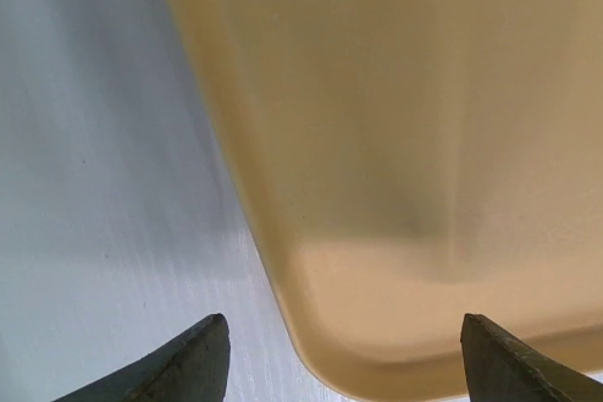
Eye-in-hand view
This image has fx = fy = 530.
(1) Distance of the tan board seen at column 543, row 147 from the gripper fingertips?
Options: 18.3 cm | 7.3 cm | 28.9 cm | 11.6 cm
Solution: 7.3 cm
